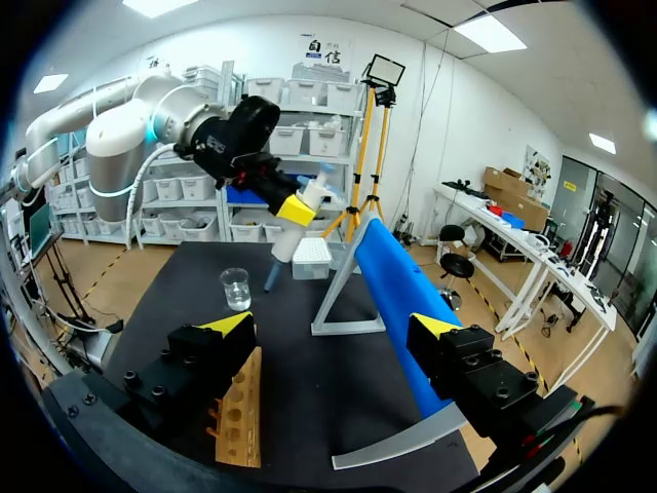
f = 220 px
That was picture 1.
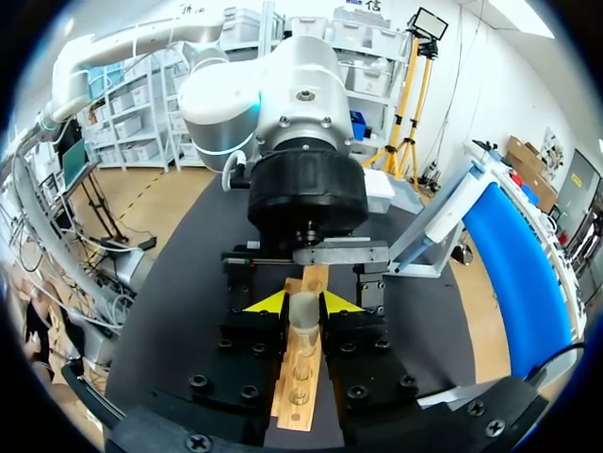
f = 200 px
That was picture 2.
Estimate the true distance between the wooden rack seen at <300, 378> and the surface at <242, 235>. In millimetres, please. 326 mm
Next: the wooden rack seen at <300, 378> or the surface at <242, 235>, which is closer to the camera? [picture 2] the wooden rack seen at <300, 378>
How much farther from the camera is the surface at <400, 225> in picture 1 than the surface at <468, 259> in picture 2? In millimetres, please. 1290 mm
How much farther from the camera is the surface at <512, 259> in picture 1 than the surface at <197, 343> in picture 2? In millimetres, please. 2233 mm
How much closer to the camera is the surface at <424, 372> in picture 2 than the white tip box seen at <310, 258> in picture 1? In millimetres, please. 363 mm
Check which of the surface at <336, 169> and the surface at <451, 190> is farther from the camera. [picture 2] the surface at <451, 190>
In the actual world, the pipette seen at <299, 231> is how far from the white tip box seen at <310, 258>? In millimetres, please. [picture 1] 312 mm
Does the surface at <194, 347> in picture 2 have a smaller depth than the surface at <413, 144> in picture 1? yep
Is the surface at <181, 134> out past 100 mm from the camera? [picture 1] yep
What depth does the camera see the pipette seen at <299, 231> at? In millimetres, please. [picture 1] 275 mm
